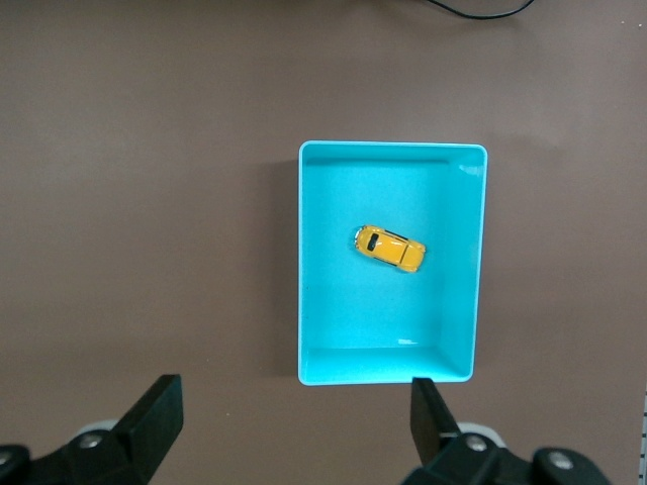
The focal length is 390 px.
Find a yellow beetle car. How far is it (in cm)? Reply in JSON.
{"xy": [378, 243], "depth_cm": 58.0}
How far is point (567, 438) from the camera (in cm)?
67.3
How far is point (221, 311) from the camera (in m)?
0.606
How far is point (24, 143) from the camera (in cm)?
55.8
